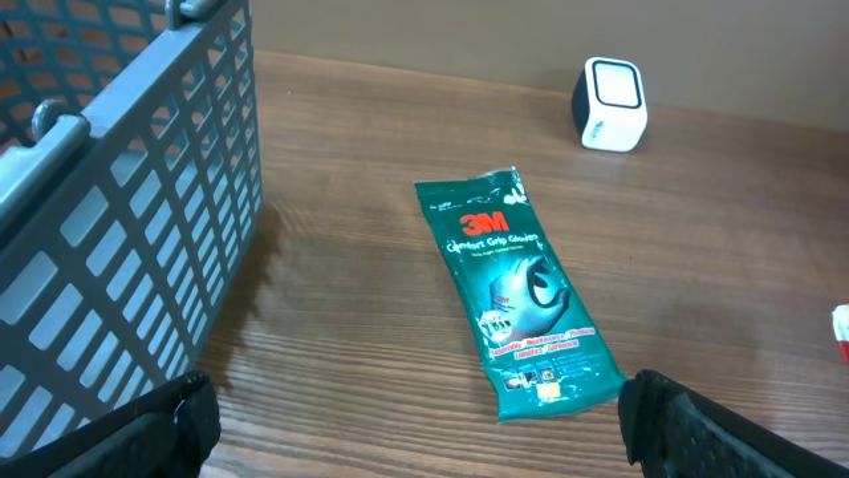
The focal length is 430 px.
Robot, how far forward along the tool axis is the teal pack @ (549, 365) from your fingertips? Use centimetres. ~23.2 centimetres
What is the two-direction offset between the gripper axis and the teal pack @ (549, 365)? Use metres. 0.113 metres right, 0.204 metres down
